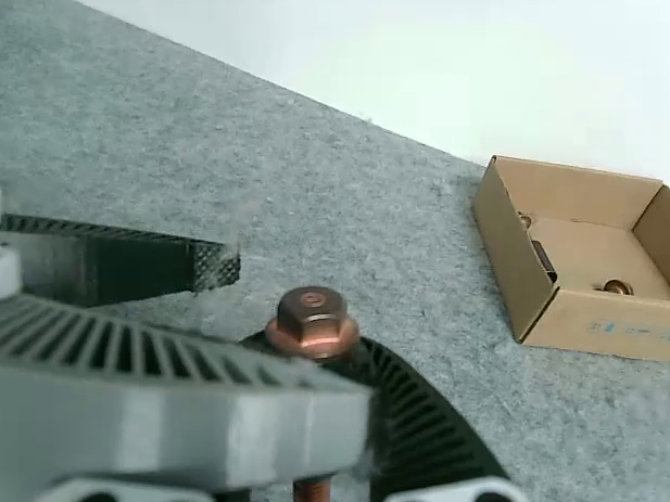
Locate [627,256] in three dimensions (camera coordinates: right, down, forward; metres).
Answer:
(0.240, 0.004, 0.400)

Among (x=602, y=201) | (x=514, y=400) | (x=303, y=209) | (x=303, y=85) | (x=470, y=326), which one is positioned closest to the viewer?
(x=514, y=400)

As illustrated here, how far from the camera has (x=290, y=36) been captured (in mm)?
489

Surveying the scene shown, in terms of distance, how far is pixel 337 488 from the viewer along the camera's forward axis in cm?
22.0

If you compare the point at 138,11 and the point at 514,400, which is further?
the point at 138,11

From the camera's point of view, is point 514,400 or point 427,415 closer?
point 427,415

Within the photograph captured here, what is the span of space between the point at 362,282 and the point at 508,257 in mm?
100

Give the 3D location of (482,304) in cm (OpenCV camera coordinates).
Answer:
(10.0, 3.6, 32.9)

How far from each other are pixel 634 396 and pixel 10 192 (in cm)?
42.2

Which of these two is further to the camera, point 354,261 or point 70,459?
point 354,261

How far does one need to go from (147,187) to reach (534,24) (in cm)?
33.2

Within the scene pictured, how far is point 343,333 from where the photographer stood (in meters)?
0.11

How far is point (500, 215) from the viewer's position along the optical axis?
0.35 m

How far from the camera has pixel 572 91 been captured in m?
0.41

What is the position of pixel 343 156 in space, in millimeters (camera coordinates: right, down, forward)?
(8, -87, 450)

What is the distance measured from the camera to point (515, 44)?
41.0 cm

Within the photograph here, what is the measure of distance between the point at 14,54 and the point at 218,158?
275 mm

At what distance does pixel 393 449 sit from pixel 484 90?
0.41m

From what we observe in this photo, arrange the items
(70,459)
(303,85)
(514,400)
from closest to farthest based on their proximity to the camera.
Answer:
(70,459), (514,400), (303,85)

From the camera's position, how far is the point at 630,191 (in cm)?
41.7

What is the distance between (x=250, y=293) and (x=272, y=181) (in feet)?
0.42

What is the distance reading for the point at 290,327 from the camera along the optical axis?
0.11 m

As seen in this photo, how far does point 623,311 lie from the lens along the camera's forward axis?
286mm
